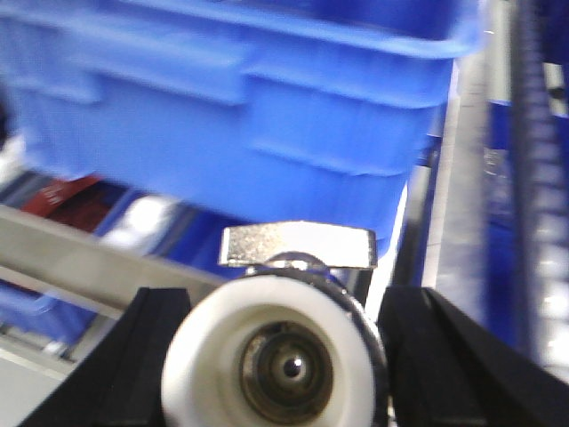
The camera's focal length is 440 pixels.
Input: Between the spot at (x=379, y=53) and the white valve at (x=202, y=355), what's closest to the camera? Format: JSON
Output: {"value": "white valve at (x=202, y=355)"}
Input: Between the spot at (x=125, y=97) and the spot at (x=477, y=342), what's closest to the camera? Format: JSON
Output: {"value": "spot at (x=477, y=342)"}
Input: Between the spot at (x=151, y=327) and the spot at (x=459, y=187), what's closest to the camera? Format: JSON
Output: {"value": "spot at (x=151, y=327)"}
